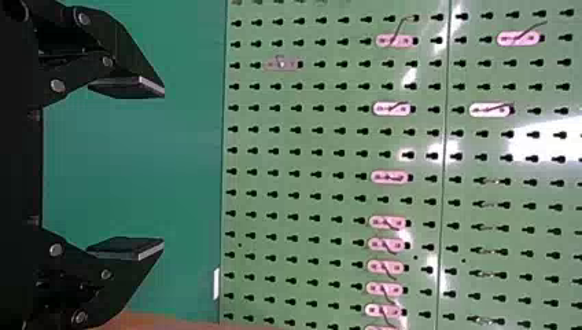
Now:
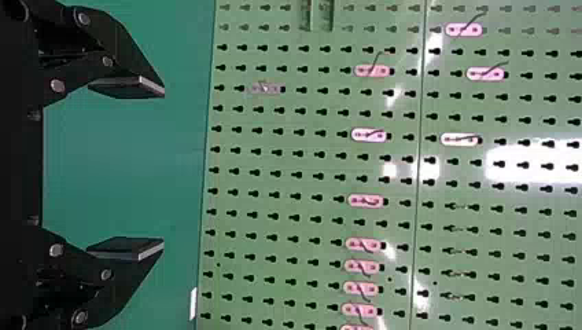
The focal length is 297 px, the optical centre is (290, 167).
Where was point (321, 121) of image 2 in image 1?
[341, 96]
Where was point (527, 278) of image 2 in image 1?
[564, 254]
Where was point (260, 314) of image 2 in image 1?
[282, 293]
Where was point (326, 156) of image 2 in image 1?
[346, 132]
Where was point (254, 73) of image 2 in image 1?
[270, 49]
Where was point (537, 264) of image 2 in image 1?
[575, 240]
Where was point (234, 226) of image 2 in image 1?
[254, 206]
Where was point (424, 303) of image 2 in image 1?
[452, 281]
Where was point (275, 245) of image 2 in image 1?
[296, 224]
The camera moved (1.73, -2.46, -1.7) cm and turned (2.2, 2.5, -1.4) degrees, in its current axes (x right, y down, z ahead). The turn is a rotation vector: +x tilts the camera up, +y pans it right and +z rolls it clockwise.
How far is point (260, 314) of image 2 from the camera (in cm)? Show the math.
Match in image 1: (282, 293)
Lens distortion: small
Corrected for the turn = (282, 293) rotated by (-2.2, -2.5, 1.4) degrees = (265, 307)
Parallax in y = 307 - 314 = -7 px, too small to triangulate
Depth by eye ≈ 71.7 cm
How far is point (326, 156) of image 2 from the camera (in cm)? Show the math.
Match in image 1: (346, 132)
Lens distortion: small
Corrected for the turn = (346, 132) rotated by (-2.2, -2.5, 1.4) degrees = (333, 145)
Parallax in y = 145 - 156 = -11 px
Pixels from centre = 145 - 167 = -22 px
Depth = (focal length * move down - pixels from centre * move ahead) / parallax = (297 * (-2.46) - (-22) * (-1.7)) / (-11) = (-730.62 - 37.4) / (-11) = -768.02 / (-11) = 69.8 cm
